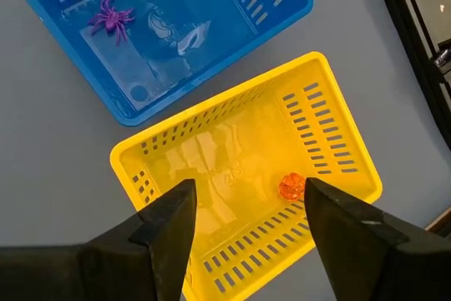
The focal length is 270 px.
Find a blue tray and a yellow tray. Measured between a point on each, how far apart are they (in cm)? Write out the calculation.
Blue tray: at (190, 34), depth ≈ 21.4 cm
Yellow tray: at (272, 129), depth ≈ 23.1 cm
Gap in the image plane ≈ 10.0 cm
Depth gap = 23.1 − 21.4 = 1.7 cm
Distance = √(gap in the image plane² + depth gap²) = √(10.0² + 1.7²) = 10.1 cm
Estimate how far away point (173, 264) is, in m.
0.075
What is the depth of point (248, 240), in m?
0.208
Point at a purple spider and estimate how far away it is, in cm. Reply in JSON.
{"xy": [114, 19], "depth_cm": 19.6}
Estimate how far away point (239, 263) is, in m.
0.186
